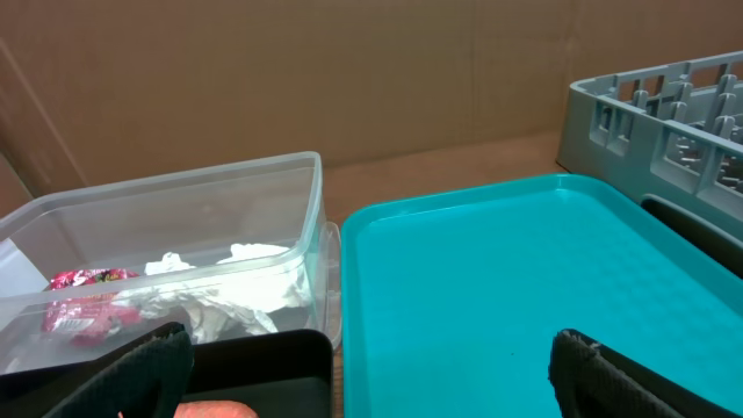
jaw tips to the red wrapper forward along the gripper's axis - 17.3 centimetres
the red wrapper lateral offset from jaws - 24.3 centimetres to the left
